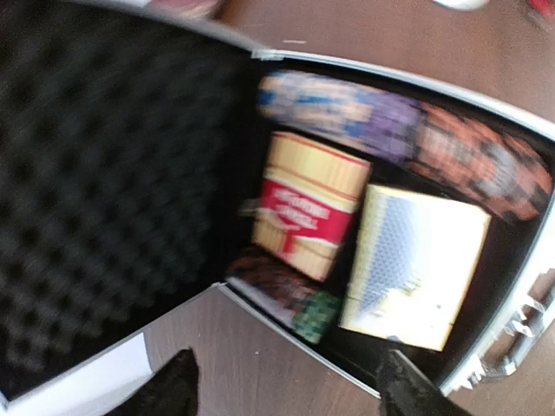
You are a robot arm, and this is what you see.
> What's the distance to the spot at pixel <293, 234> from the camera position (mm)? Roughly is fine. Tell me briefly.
Roughly 210 mm.
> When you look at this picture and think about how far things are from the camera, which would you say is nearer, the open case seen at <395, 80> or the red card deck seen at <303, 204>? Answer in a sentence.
It's the open case.
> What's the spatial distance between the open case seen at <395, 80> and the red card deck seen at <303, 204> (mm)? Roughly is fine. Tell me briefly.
Estimated: 101 mm.
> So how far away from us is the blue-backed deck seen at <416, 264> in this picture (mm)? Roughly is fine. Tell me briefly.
Around 158 mm.
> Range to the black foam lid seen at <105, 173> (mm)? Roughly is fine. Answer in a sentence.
The depth is 133 mm.
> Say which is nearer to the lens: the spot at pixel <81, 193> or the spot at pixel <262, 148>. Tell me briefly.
Looks like the spot at pixel <81, 193>.
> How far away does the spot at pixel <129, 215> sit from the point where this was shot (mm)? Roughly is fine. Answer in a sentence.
I'd say 159 mm.
